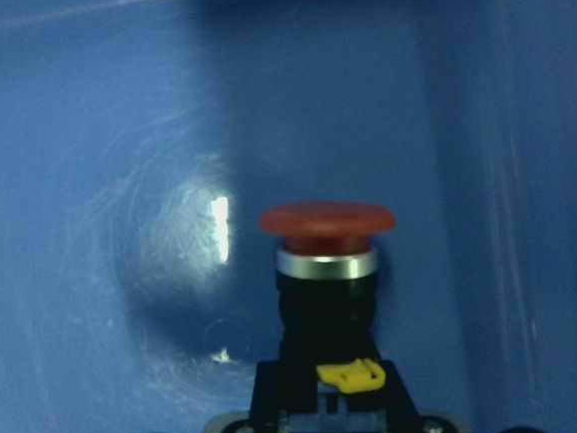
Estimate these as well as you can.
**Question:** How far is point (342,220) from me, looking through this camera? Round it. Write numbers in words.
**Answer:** Twelve centimetres

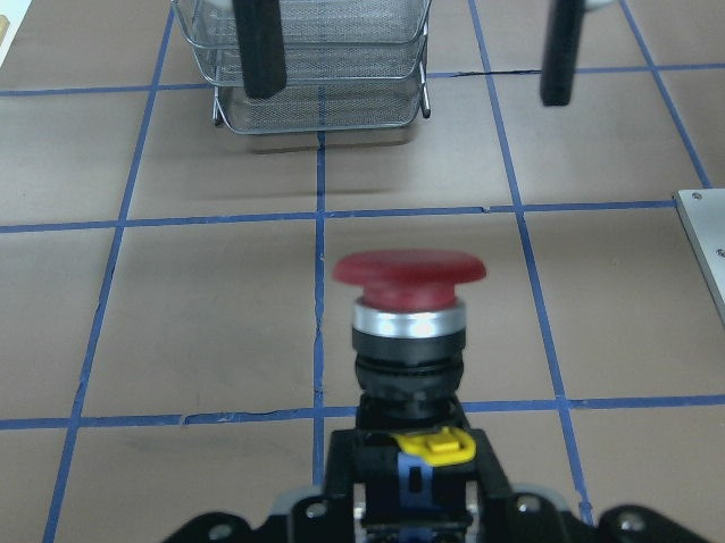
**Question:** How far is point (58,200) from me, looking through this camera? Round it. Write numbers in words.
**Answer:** Sixty-six centimetres

